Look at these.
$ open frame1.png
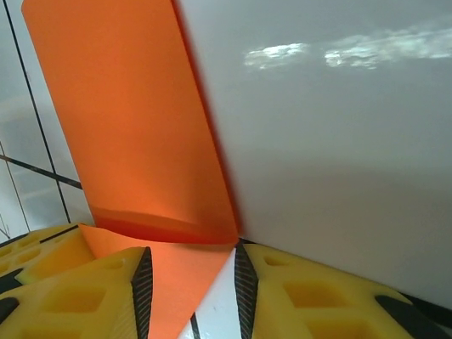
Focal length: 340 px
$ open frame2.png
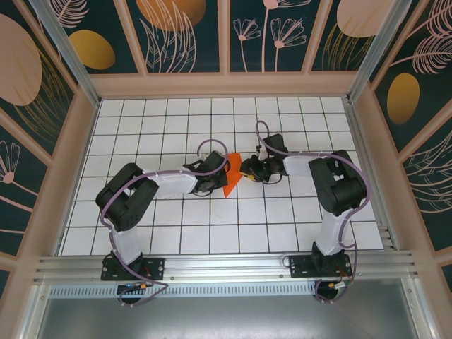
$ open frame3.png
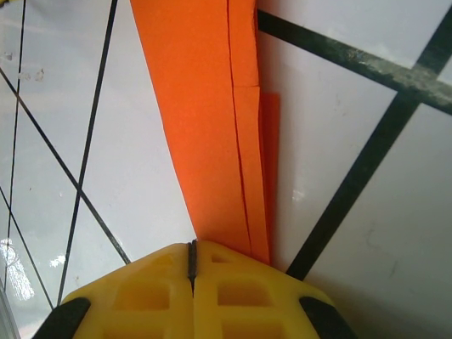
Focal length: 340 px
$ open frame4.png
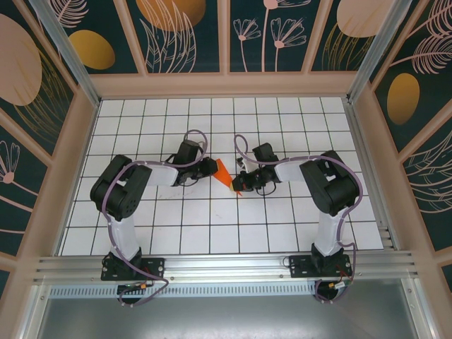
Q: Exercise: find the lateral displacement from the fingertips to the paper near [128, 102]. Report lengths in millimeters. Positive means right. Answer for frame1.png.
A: -21
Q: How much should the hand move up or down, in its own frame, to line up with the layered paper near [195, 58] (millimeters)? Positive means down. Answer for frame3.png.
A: -52
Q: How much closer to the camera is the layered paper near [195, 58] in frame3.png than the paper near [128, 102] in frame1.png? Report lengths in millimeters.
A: 22
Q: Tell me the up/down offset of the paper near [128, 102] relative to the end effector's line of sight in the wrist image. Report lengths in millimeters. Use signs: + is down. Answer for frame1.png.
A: -34
